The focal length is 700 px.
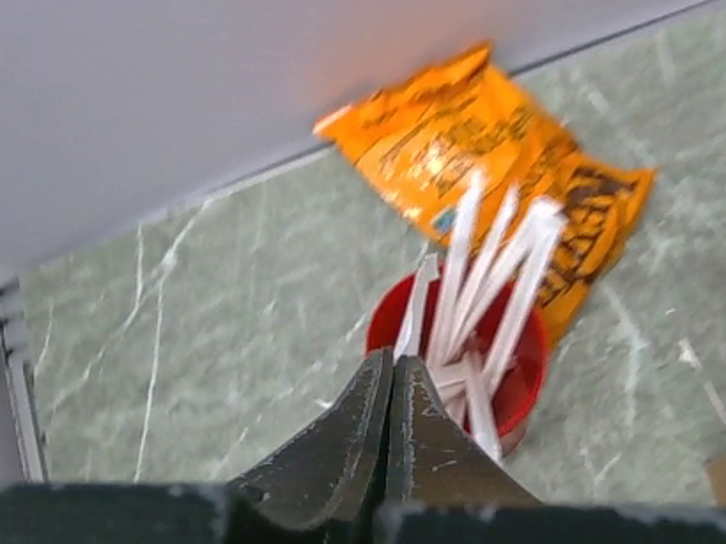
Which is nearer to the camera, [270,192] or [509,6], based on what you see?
[509,6]

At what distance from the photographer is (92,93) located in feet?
1.649

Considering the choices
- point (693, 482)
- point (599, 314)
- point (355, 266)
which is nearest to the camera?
point (693, 482)

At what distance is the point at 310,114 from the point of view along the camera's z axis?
1.980ft

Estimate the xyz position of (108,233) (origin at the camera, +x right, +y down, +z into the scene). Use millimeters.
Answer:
(-226, -35, 643)

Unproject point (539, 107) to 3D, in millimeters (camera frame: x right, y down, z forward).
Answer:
(154, -144, 597)

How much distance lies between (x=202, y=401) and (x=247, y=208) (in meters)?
0.173

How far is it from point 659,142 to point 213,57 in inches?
14.80

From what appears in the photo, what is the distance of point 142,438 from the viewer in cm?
56.7

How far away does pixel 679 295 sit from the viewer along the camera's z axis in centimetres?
53.5

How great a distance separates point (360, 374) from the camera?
0.428ft

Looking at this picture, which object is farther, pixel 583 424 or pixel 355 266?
pixel 355 266

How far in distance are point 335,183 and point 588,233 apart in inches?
8.96

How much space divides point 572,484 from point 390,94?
35.3cm

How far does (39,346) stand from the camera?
0.614 metres

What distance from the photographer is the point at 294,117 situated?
0.602 m

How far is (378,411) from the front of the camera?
10.8cm
